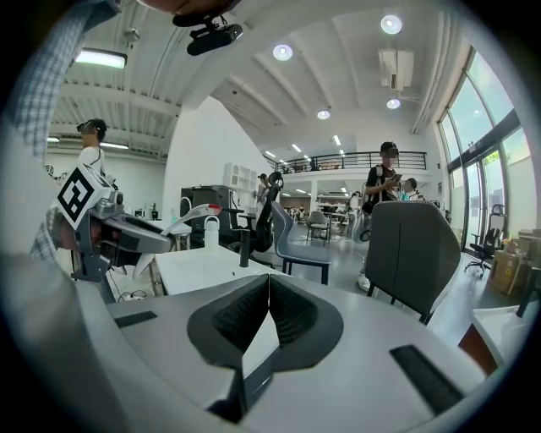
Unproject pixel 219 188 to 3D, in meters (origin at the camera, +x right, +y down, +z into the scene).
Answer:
(-0.749, -0.373, 1.775)

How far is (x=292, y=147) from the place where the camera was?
6.411 m

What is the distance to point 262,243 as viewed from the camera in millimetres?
1238

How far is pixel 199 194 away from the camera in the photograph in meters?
1.744

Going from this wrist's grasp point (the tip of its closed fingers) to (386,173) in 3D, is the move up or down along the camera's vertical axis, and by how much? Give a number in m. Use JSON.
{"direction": "up", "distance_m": 0.455}

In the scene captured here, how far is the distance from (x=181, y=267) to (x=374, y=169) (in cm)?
174.9

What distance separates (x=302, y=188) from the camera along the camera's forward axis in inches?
240.34

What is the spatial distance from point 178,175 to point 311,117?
6.415 metres

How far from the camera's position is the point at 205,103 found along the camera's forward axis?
2.304 metres

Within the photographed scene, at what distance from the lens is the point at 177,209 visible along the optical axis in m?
1.683

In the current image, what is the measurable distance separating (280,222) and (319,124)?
21.188 ft

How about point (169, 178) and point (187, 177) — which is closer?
point (169, 178)

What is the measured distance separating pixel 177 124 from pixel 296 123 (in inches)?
233.79

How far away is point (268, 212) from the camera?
1.298 metres

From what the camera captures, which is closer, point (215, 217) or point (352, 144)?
point (215, 217)

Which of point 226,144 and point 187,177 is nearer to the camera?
point 187,177

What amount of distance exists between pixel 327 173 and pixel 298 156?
78.63 inches

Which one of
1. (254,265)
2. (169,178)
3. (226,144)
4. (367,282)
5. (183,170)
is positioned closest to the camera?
(254,265)

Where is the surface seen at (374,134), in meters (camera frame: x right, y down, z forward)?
(4.353, -3.289, 3.930)

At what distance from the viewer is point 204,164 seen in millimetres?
2520

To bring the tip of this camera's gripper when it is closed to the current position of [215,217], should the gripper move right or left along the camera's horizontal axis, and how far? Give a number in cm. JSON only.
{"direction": "left", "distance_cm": 34.3}

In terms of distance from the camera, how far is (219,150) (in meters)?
2.832

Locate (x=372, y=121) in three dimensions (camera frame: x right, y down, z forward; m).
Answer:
(4.311, -3.912, 3.825)

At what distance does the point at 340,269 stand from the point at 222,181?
309.5 cm

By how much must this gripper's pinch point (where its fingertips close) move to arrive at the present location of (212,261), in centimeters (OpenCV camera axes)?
(-28.9, 19.3, 49.0)

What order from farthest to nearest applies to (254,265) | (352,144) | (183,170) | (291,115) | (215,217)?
(291,115) > (352,144) > (183,170) > (215,217) > (254,265)

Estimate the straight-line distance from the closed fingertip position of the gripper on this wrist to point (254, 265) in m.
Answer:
0.543
